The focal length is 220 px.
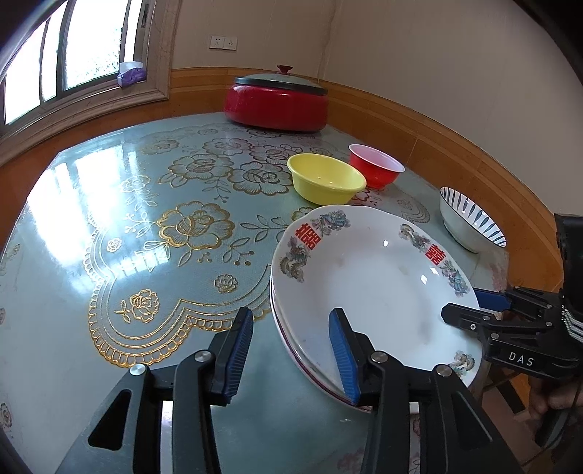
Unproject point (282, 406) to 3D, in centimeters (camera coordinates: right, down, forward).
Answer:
(-0.6, 10.7, 13.2)

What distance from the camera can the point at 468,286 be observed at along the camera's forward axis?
0.582 ft

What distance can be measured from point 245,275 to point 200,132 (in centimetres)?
47.1

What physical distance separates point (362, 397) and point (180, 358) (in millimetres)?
136

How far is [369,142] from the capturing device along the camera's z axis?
4.343 feet

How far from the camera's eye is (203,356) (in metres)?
0.076

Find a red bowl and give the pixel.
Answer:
[375, 170]

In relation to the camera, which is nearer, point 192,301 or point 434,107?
point 192,301

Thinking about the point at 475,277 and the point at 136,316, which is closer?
the point at 136,316

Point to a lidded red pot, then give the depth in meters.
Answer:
(277, 106), 0.494 meters

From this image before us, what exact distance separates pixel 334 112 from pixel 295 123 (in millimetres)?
1191

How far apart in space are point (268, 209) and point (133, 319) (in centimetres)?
20.5

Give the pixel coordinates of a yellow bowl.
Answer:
(326, 179)

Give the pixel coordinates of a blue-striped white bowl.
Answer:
(470,222)

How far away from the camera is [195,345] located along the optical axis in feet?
0.497

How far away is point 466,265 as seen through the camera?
0.970 ft

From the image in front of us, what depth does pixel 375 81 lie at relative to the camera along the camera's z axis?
41.78 inches

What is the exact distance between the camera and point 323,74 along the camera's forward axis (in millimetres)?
1327

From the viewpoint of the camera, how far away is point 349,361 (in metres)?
0.077

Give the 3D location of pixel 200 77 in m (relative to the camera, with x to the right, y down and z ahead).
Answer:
(-0.523, -1.037, 0.927)

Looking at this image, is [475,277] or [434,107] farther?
[434,107]
